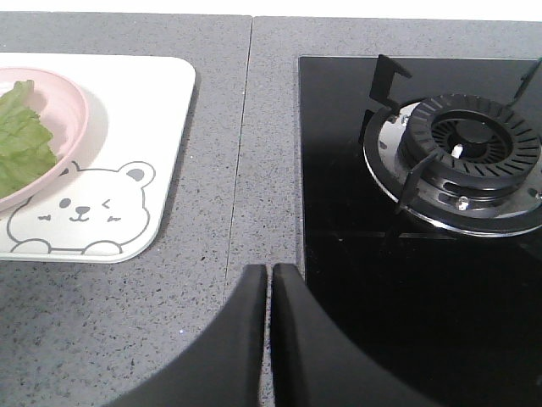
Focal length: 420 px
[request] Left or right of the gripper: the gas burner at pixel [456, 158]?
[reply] Right
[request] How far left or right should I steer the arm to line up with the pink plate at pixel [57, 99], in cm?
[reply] Left by 21.8 cm
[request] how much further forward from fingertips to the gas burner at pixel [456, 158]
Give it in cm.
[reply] Roughly 22.6 cm
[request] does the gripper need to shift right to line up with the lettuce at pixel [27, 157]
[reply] No
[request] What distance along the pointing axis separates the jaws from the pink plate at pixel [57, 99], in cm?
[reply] Roughly 34.6 cm
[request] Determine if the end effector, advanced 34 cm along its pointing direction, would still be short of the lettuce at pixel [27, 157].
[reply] No
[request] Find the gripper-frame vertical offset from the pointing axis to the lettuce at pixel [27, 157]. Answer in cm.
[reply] Down by 3.7 cm
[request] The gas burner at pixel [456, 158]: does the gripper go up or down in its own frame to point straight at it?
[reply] Down
